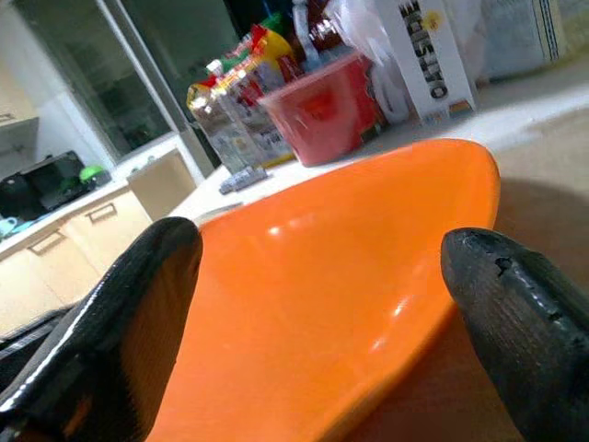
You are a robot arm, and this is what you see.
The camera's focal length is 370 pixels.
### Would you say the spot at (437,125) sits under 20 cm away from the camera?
No

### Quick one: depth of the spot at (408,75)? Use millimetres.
315 mm

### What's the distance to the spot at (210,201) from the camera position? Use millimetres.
479 mm

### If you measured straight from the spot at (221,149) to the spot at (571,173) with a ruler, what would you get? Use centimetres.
42.4 cm

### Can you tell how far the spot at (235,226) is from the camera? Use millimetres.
273 mm

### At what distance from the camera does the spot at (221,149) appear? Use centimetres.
51.7 cm

